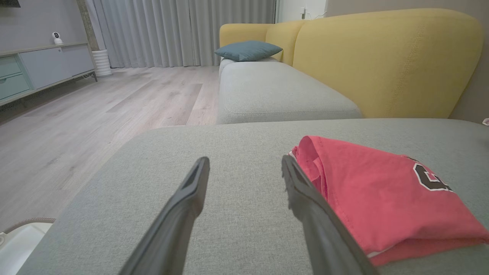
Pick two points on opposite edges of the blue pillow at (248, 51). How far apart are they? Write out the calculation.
Real size ≈ 63.6 cm
Edges: (215, 51), (281, 51)
Apparent size = 281 - 215 = 66 px
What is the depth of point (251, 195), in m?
0.276
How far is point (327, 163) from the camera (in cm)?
24.8
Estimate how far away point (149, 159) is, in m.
0.369
